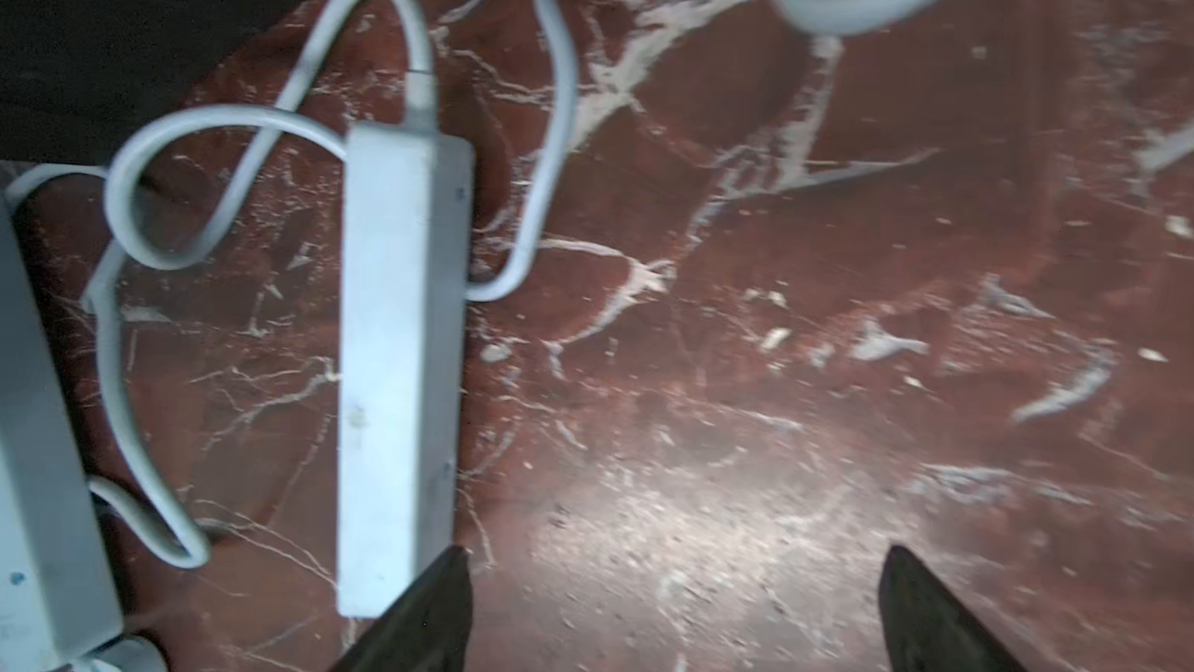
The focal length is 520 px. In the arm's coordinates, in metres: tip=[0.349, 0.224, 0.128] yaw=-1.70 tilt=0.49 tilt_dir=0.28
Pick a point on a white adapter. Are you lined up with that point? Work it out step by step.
White adapter: pixel (407, 174)
Spot straight below the gripper: (732, 409)
Gap right in the image ≈ -0.102 m
Gap up in the image ≈ 0.080 m
Image right, in the arm's axes = (cos(yaw), sin(yaw)) = (cos(-1.70), sin(-1.70)) = (-0.129, -0.992)
Image up, in the arm's axes = (-sin(yaw), cos(yaw)) = (0.992, -0.129)
Move = gap right × image right + gap up × image up = -0.102 × (-0.129, -0.992) + 0.080 × (0.992, -0.129) = (0.093, 0.091) m
New position = tip + move = (0.349, 0.224) + (0.093, 0.091) = (0.442, 0.315) m
Length of the move = √(0.093² + 0.091²) = 0.130 m
Lined up (within 0.02 m)? 0.130 ≥ 0.02, so no
